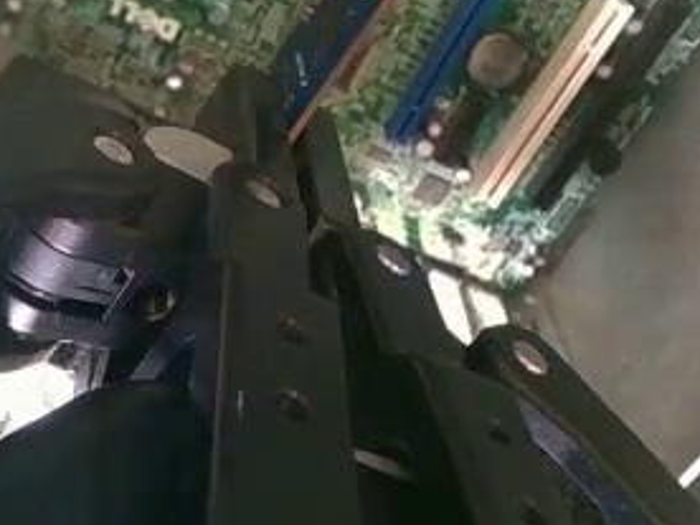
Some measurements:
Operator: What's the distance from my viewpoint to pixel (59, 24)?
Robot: 33.5 centimetres
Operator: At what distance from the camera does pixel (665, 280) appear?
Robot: 34.0 centimetres
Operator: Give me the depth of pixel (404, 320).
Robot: 11.4 centimetres
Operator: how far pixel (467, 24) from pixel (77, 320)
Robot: 25.9 centimetres
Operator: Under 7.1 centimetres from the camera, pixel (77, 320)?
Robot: No
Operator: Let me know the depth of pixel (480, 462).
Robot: 8.8 centimetres
